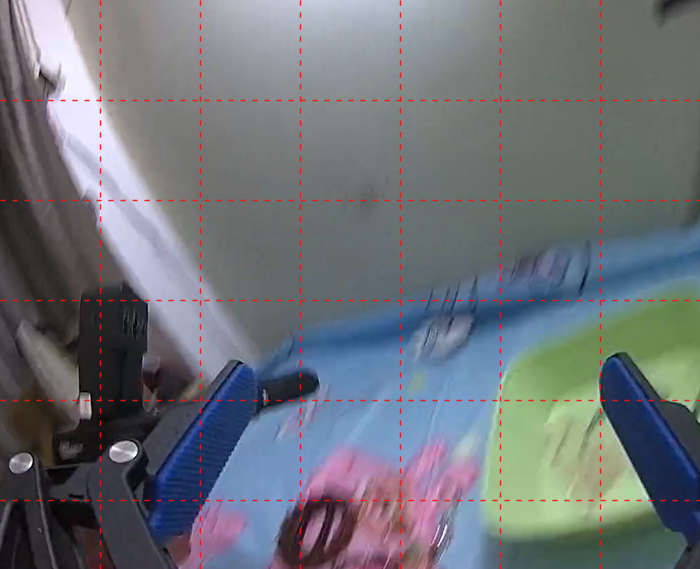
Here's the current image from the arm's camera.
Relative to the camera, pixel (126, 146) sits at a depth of 868 millimetres.
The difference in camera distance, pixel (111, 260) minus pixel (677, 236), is 595 millimetres.
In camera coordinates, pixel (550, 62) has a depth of 323 millimetres.
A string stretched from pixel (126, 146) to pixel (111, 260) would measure 269 millimetres.
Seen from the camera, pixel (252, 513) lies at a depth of 442 millimetres.
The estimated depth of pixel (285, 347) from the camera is 852 millimetres.
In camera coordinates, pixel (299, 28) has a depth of 455 millimetres.
